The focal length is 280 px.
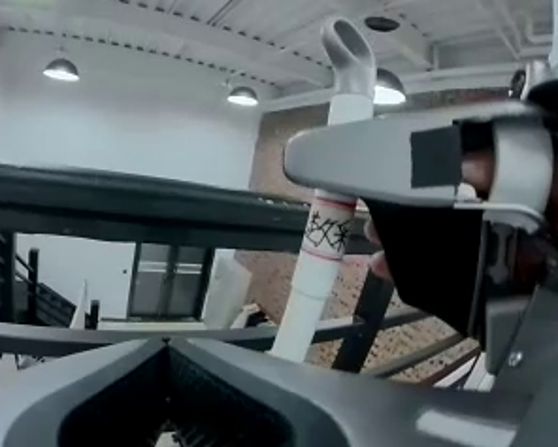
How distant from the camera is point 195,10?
308.5 cm

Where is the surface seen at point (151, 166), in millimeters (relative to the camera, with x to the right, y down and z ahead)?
(-2425, -1128, 5115)

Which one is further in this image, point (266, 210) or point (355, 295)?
point (355, 295)

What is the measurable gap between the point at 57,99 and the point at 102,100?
0.851 m

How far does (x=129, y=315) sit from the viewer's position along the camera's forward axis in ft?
18.976

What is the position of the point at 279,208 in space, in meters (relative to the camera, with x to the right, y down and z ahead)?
(0.002, -0.020, 0.390)

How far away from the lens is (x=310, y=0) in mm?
2878

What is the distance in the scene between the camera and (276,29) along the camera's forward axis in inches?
142.78

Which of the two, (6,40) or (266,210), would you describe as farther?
(6,40)

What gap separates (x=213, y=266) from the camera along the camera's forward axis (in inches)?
269.86

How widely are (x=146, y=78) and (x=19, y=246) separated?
4149 mm

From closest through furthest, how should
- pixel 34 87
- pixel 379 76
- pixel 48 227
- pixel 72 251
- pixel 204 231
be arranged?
1. pixel 48 227
2. pixel 204 231
3. pixel 379 76
4. pixel 34 87
5. pixel 72 251

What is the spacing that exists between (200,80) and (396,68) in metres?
3.605

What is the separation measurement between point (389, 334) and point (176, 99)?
538.6 centimetres

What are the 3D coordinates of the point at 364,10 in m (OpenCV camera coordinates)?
(1.001, -2.026, 2.560)

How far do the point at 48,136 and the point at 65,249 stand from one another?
2.266 meters

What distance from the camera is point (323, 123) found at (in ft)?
16.650

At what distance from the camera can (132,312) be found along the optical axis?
5.917m

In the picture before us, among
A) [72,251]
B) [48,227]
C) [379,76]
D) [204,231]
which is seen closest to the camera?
[48,227]

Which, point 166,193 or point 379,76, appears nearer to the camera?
point 166,193

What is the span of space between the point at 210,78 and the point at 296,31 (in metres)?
2.490

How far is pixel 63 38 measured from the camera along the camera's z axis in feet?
11.282

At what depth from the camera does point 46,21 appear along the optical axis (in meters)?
2.818
